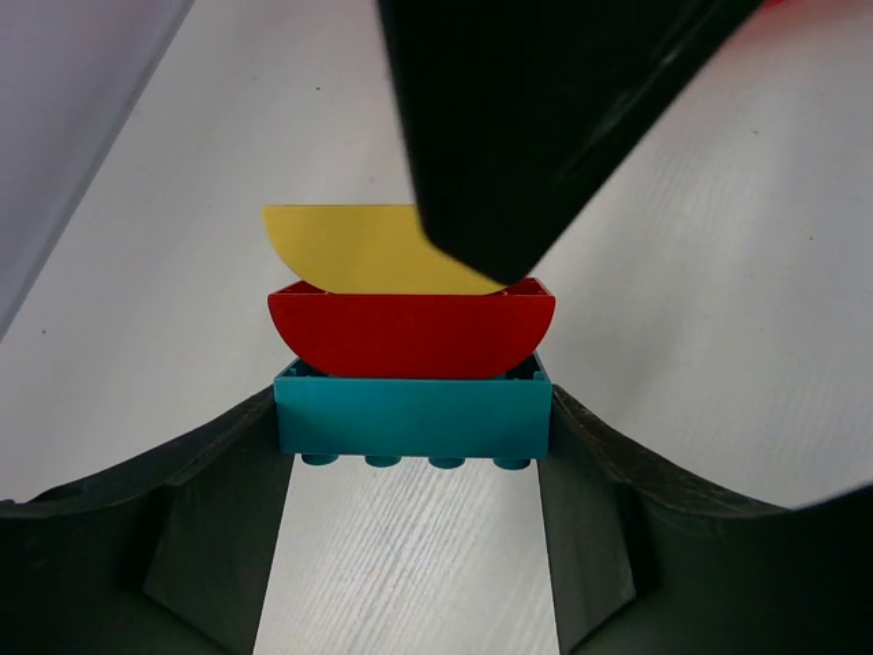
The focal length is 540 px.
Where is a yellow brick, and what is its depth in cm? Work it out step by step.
Location: (358, 244)
Opposite edges: (383, 205), (383, 294)
Size in pixels = 294 − 205 = 89 px
Real size ≈ 1.8 cm
Depth = focal length × real size ÷ size in pixels = 540 × 1.8 ÷ 89 = 10.9 cm
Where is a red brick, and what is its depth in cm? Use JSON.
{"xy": [409, 329], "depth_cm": 11.6}
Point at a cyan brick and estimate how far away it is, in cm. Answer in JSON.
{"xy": [412, 418], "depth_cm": 12.0}
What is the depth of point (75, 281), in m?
0.376
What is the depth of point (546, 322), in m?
0.113
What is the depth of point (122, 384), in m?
0.345
